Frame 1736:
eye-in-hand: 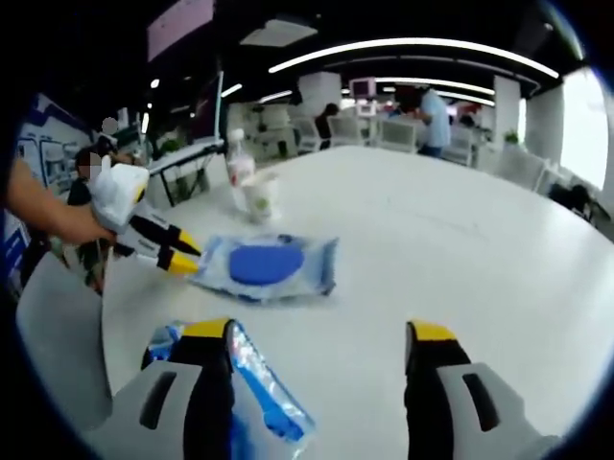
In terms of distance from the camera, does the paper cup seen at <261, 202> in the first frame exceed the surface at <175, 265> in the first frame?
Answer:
Yes.
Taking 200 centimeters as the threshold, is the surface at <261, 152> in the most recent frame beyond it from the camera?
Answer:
Yes.
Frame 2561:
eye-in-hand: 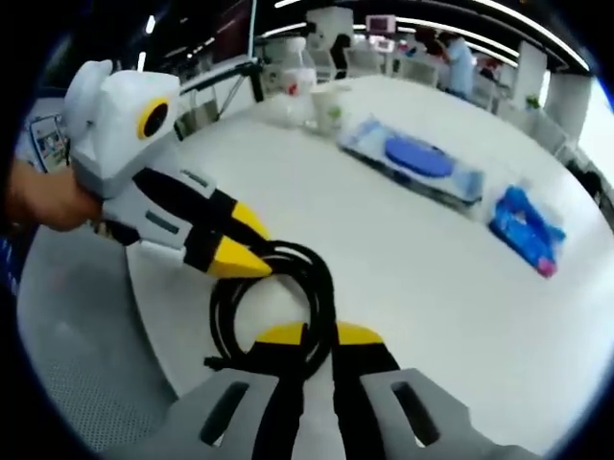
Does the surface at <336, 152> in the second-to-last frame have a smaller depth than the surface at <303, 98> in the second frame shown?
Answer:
No.
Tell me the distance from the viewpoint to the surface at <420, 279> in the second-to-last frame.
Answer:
Approx. 22.6 centimeters.
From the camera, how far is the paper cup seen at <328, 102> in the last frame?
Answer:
Approx. 26.0 centimeters.
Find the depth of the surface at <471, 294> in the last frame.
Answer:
Approx. 13.7 centimeters.
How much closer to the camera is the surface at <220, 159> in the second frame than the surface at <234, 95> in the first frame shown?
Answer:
411.9 centimeters.
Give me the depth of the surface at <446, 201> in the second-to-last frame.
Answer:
Approx. 40.2 centimeters.
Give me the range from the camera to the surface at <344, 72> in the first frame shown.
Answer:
Approx. 436.3 centimeters.
